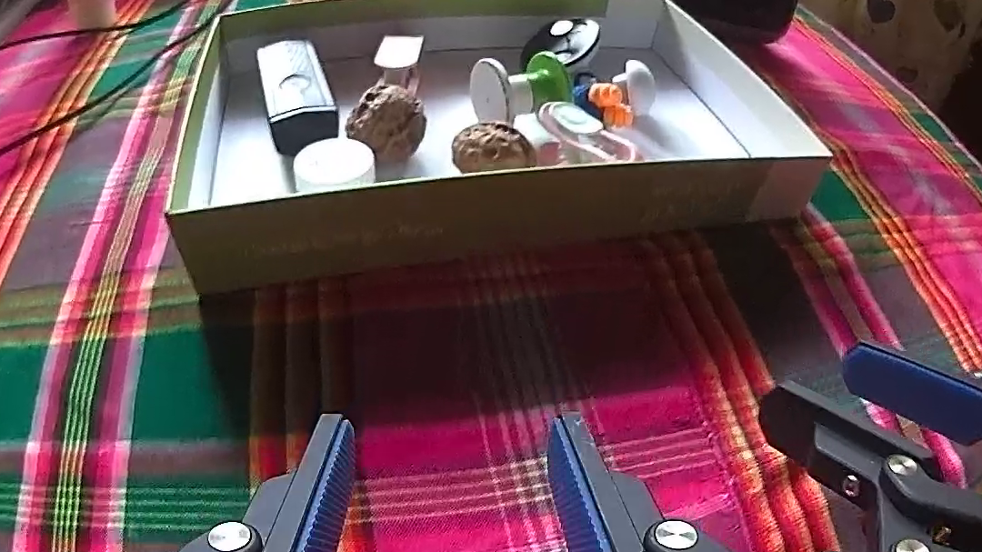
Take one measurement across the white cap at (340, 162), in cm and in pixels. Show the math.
Real span ≈ 2.7 cm
Opposite edges: (293, 167), (373, 159)
Span in the image = √((373 − 293)² + (167 − 159)²) = 80 px
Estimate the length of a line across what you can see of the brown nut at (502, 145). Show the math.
Real span ≈ 2.7 cm
Opposite edges: (452, 150), (530, 143)
Span in the image = √((530 − 452)² + (150 − 143)²) = 78 px
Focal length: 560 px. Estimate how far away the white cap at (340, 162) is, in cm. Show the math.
Depth = focal length × real span ÷ span in the image = 560 × 2.7 ÷ 80 = 18.9 cm
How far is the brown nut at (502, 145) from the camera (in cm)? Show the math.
Depth = focal length × real span ÷ span in the image = 560 × 2.7 ÷ 78 = 19.4 cm
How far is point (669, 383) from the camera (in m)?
0.156
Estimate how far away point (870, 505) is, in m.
0.087
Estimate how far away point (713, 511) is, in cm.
13.0
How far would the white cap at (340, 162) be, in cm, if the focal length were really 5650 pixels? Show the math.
Depth = focal length × real span ÷ span in the image = 5650 × 2.7 ÷ 80 = 190.7 cm
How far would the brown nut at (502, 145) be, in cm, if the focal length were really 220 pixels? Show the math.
Depth = focal length × real span ÷ span in the image = 220 × 2.7 ÷ 78 = 7.6 cm
